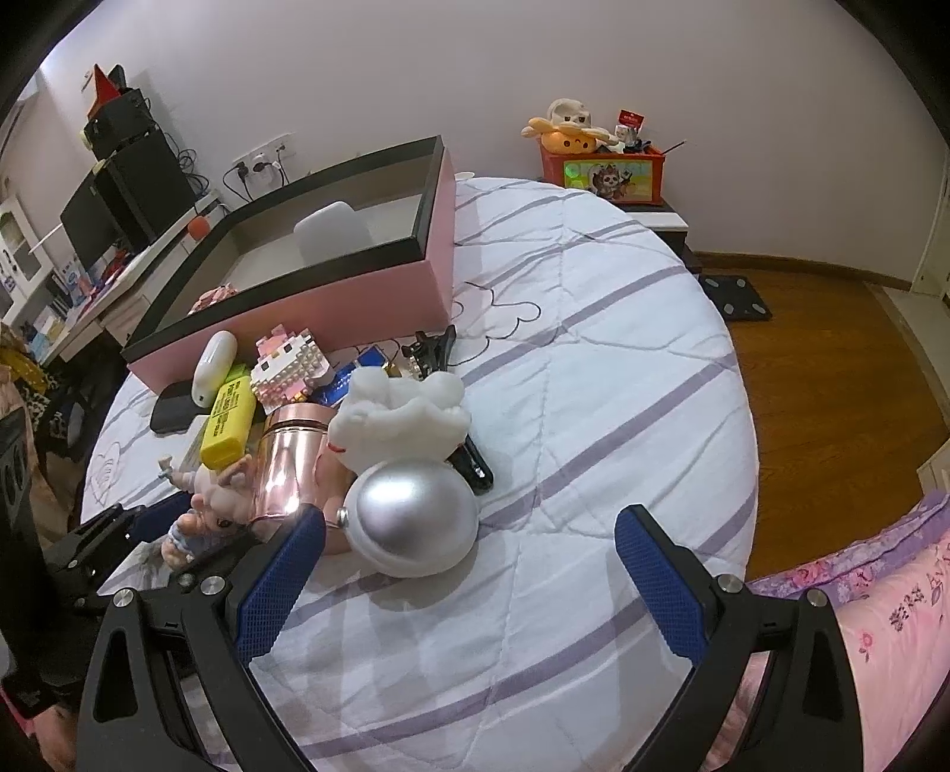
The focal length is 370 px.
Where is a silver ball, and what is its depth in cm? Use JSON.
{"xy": [410, 521], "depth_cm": 11.4}
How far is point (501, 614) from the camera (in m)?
0.11
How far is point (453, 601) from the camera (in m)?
0.12
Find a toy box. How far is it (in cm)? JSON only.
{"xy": [621, 178], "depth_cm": 77.5}
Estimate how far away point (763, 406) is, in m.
0.84
